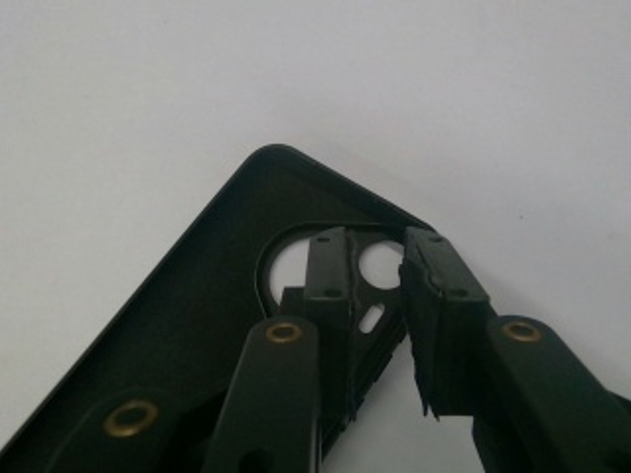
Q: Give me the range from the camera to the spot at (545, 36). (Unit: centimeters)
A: 17.6 cm
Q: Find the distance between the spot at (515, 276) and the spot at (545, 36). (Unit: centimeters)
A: 10.9 cm
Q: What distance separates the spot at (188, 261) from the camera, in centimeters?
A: 15.3 cm
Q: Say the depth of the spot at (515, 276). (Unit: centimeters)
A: 14.1 cm
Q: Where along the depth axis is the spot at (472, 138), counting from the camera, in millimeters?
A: 161 mm
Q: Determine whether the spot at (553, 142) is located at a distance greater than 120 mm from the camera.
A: Yes
